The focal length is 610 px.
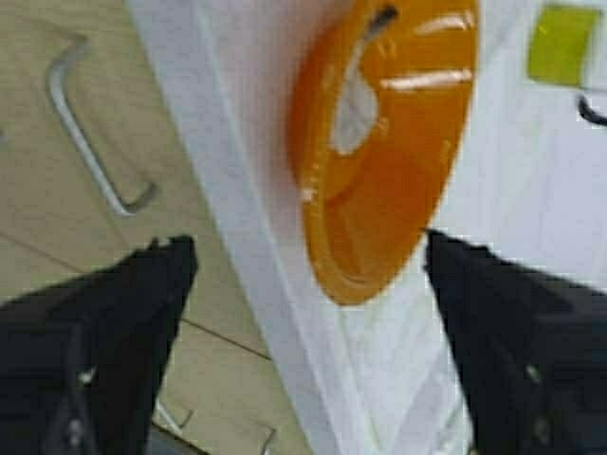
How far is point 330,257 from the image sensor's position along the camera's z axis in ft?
0.854

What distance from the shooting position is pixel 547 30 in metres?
0.590

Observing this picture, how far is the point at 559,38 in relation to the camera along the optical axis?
586 mm

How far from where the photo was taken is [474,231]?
61.0cm

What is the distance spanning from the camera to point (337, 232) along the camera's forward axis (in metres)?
0.313

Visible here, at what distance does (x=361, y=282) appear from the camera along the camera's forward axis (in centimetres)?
29.6
